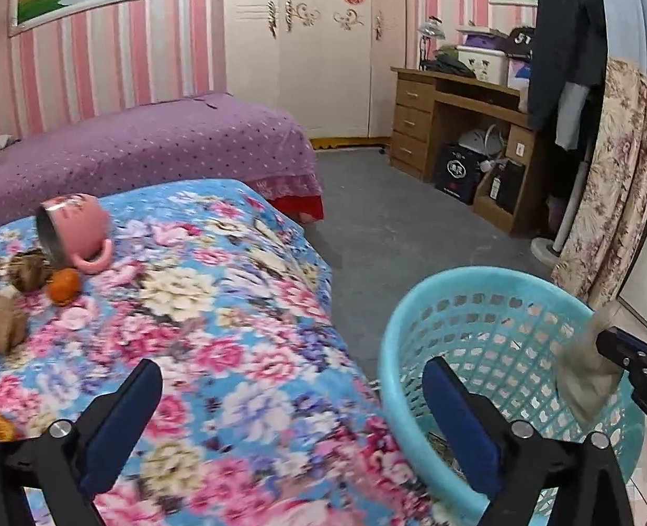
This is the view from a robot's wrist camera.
Input: The flowered blanket near column 237, row 336 vs the purple bed near column 133, row 148: is the first one nearer the camera?
Output: Yes.
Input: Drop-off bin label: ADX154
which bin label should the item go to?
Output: ADX154
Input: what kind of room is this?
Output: a bedroom
Input: Range to the pink mug near column 73, row 227? Answer in a sentence.
Output: From the viewpoint of this photo, the pink mug near column 73, row 227 is 9.6 in away.
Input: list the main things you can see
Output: A pink mug, a small orange item, a floral blanket, a turquoise basket, a purple-covered bed, a wooden desk, a white wardrobe and hanging clothes.
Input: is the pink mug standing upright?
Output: No, it's tipped over on its side.
